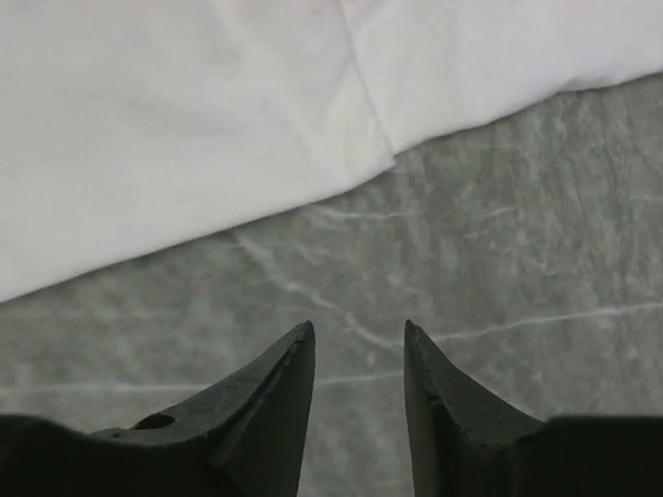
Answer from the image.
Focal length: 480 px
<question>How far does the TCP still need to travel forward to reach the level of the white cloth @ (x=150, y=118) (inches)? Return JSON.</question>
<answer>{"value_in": 4.3}</answer>
